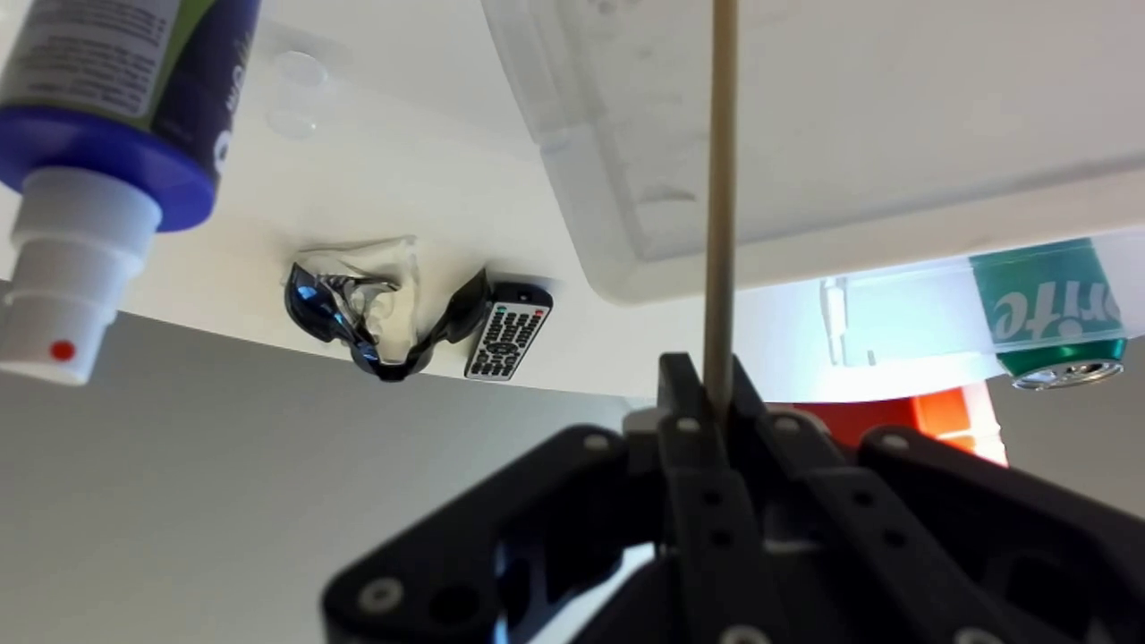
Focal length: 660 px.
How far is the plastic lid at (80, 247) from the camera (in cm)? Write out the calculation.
Actual span ≈ 5.0 cm
Edges: (47, 380), (99, 173)
Span in the image = √((99 − 47)² + (380 − 173)²) = 213 px
Distance = focal length × actual span ÷ span in the image = 660 × 5.0 ÷ 213 = 15.5 cm
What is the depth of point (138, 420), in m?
1.552
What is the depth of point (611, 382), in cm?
81.1
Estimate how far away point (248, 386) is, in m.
1.691
